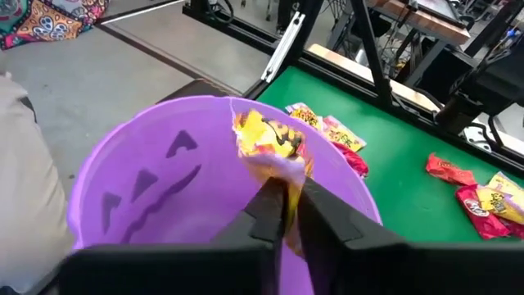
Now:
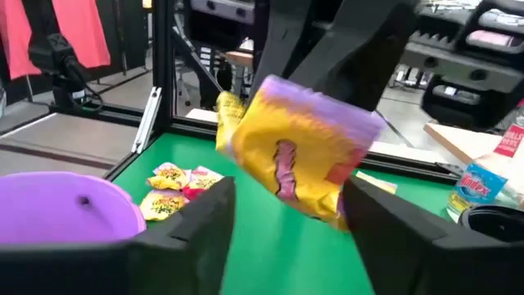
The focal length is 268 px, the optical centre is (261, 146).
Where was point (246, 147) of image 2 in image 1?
moved
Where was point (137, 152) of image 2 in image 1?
[267, 80]
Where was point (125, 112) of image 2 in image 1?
[254, 32]
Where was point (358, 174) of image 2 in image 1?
[498, 175]
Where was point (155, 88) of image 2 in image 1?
[299, 13]
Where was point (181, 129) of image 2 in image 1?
[308, 66]
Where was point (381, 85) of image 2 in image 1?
moved
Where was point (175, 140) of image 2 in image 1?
[302, 77]
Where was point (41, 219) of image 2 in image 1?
[233, 146]
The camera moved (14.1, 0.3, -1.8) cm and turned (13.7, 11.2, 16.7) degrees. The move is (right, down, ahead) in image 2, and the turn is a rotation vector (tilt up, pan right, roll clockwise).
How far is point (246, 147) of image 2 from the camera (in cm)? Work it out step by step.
In image 1: it moved, so can't triangulate
Depth ≈ 9.7 cm
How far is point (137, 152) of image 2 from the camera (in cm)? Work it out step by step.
In image 1: (267, 80)
Lens distortion: small
Corrected for the turn = (267, 80) rotated by (-13.7, -11.2, -16.7) degrees = (205, 153)
Parallax in x = 205 - 137 = 68 px
Pixels from centre = 205 - 261 = -56 px
Depth = (focal length · move right - pixels from centre · move ahead) / parallax = (268 · 14.1 - (-56) · (-1.8)) / 68 = (3778.8 - 100.8) / 68 = 3678 / 68 = 54.1 cm
